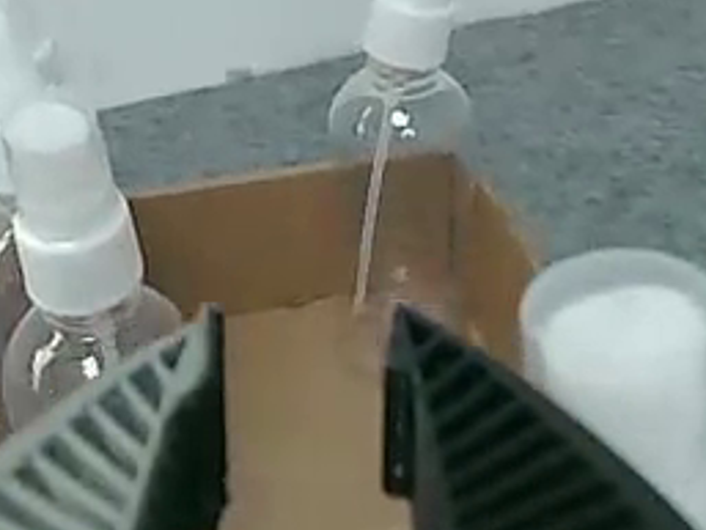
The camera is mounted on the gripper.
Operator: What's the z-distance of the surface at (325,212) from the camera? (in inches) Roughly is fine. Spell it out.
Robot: seventeen inches
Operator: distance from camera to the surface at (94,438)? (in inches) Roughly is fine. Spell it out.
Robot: four inches
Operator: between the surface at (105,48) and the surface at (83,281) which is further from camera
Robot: the surface at (105,48)
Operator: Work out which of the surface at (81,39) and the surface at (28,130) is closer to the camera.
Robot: the surface at (28,130)
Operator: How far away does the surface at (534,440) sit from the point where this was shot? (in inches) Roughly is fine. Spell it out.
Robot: four inches
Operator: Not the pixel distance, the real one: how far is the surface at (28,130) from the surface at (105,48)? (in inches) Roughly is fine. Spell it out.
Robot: thirteen inches
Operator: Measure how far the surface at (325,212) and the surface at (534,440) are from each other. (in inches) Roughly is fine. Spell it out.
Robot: fourteen inches
